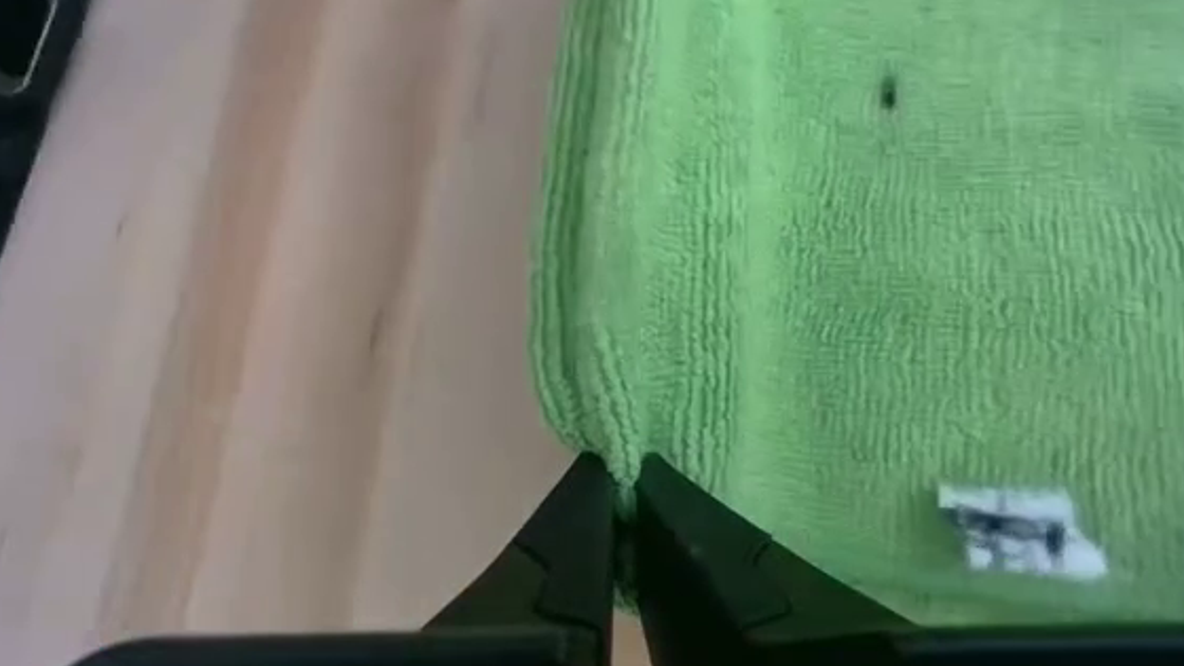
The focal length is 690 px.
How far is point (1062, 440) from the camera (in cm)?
13.0
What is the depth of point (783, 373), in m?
0.142
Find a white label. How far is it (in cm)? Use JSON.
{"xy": [1020, 529], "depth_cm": 12.7}
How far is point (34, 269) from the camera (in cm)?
20.6
